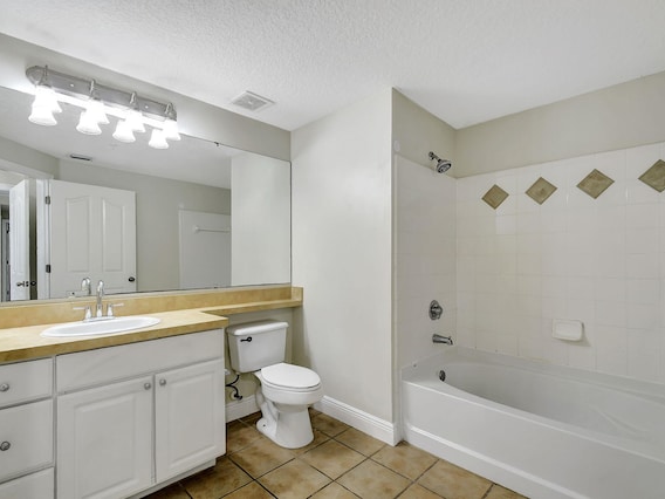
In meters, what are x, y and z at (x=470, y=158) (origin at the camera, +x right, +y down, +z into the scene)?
(1.12, -0.74, 2.79)

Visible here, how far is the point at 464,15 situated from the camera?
1.52 metres

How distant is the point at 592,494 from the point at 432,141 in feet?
7.23

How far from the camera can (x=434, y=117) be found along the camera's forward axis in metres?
2.59

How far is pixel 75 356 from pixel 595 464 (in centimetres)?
231

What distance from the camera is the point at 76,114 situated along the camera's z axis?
71.4 inches

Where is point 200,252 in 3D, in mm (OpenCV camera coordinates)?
(-937, 20, 2327)

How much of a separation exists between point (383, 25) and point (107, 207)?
71.2 inches

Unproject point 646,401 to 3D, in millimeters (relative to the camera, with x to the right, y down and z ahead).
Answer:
(1739, 841, 1943)

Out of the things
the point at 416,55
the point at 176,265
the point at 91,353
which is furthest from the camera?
the point at 176,265

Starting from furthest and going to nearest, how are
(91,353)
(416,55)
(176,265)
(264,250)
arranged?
(264,250), (176,265), (416,55), (91,353)

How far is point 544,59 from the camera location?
1855 mm

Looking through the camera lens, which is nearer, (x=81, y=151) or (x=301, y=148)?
(x=81, y=151)

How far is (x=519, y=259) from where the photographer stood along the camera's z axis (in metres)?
2.52

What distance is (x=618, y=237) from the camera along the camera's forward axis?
2139mm

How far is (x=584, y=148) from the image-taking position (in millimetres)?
2264

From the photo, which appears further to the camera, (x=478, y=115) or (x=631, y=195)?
(x=478, y=115)

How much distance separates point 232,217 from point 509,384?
235cm

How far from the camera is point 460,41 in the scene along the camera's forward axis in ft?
5.56

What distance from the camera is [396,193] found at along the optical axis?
2202mm

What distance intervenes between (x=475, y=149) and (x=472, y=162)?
102 mm

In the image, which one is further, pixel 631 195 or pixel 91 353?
pixel 631 195

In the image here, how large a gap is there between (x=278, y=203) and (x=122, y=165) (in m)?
1.13
